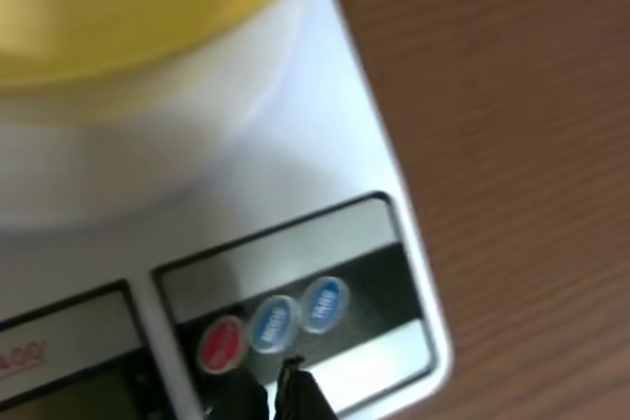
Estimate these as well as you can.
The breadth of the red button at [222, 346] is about 1.2 centimetres.
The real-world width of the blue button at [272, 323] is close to 1.3 centimetres.
